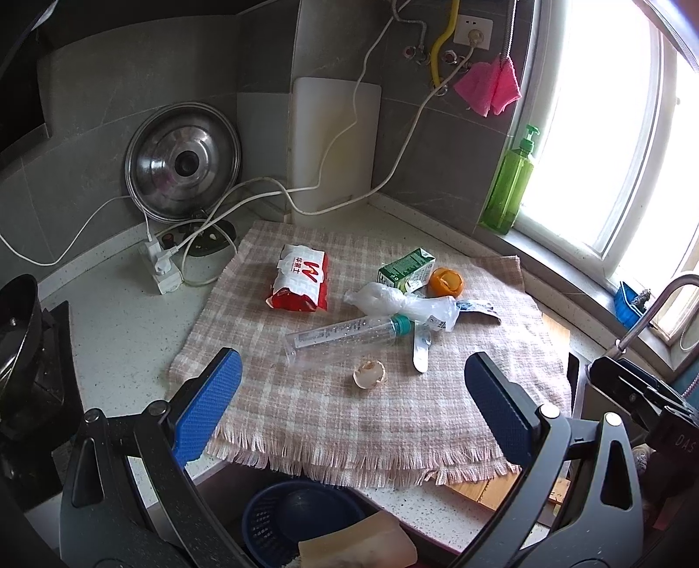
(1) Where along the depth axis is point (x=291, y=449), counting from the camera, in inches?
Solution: 11.3
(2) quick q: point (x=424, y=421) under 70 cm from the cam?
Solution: Yes
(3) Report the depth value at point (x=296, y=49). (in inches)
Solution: 14.7
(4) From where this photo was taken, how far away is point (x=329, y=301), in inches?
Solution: 18.6
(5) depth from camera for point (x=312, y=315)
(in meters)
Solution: 0.445
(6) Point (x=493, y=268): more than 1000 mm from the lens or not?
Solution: No
